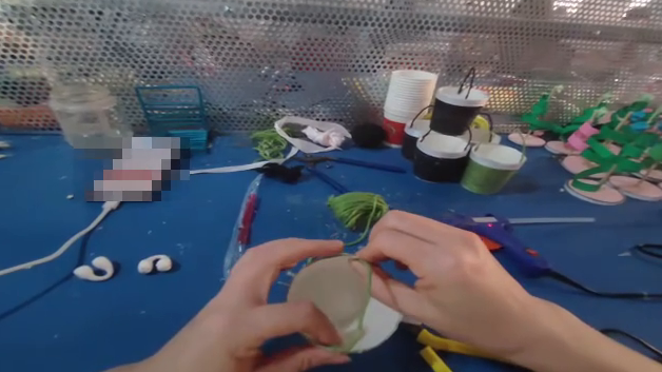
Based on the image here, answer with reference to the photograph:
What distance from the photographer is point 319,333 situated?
0.183m

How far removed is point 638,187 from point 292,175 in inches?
21.06

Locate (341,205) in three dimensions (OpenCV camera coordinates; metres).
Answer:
(0.013, 0.029, 0.388)

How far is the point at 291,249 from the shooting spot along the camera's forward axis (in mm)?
196

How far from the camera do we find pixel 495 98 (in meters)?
1.106

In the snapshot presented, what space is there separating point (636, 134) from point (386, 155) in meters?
0.325

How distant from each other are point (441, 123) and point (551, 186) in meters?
0.223

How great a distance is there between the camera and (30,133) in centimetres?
54.7

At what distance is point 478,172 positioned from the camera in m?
0.456

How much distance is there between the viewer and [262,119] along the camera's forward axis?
628 mm

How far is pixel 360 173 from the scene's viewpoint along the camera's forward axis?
514 mm

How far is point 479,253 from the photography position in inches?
7.01

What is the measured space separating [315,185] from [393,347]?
279 mm

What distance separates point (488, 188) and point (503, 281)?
32.7 centimetres

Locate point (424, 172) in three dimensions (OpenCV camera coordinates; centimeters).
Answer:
(13.6, -2.6, 48.9)

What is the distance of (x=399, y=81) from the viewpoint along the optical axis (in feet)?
1.764

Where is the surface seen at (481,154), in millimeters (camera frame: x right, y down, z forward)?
(205, -56, 456)
